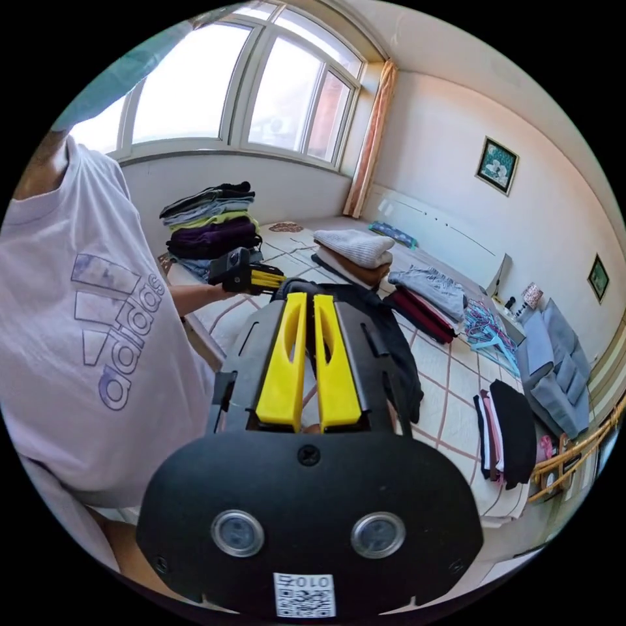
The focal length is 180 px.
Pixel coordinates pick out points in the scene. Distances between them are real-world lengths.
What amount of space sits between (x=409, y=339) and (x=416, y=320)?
0.334 ft

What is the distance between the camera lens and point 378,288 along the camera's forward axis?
0.801 metres

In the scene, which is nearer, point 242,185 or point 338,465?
point 338,465

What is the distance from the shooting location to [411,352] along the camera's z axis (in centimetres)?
55.8

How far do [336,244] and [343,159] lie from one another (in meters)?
1.774

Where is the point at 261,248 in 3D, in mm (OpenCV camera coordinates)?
(-258, -359, 874)

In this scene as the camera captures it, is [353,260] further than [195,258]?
Yes

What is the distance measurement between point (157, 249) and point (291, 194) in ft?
3.314

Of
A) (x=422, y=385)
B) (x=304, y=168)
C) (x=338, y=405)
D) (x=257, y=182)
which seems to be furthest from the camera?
(x=304, y=168)

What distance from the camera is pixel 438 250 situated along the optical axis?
1670mm

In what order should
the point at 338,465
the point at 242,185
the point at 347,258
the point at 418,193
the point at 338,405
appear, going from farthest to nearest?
the point at 418,193
the point at 347,258
the point at 242,185
the point at 338,405
the point at 338,465

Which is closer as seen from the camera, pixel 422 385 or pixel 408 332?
pixel 422 385

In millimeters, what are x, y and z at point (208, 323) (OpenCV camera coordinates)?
(-329, 12, 523)

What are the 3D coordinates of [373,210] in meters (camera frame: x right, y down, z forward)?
(0.740, -1.313, 1.927)

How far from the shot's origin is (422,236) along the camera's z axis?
1717 mm

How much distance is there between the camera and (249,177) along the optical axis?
34.12 inches

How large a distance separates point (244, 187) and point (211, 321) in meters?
0.511

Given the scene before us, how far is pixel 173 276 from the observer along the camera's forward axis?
626mm

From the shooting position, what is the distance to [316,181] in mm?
1308

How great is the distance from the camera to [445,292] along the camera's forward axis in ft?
1.999

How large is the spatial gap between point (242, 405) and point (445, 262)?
2.313 meters

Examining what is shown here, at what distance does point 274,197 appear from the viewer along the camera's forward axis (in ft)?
3.629

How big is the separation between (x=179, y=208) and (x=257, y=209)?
0.664 m
